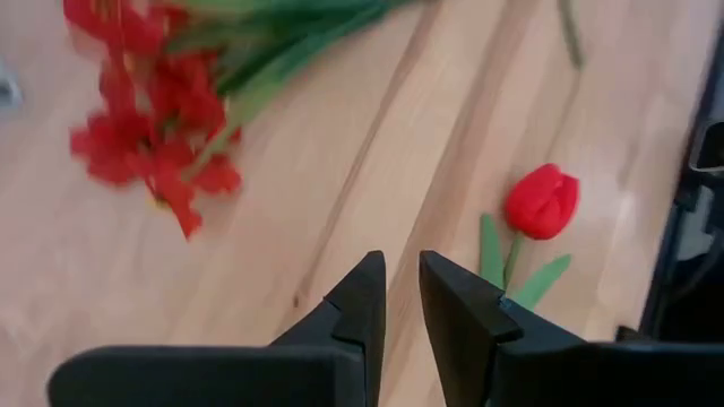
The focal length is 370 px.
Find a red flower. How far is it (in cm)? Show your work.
Location: (541, 201)
Edges: (523, 232), (561, 173)
Size in pixels = √((561 − 523)² + (232 − 173)²) = 70 px
Physical size ≈ 4.1 cm
Depth = focal length × physical size ÷ size in pixels = 370 × 4.1 ÷ 70 = 21.7 cm
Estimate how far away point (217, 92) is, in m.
0.166
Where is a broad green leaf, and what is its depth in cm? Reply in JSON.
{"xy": [544, 277], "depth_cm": 23.6}
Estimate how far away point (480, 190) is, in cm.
22.7
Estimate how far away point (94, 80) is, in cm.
17.3
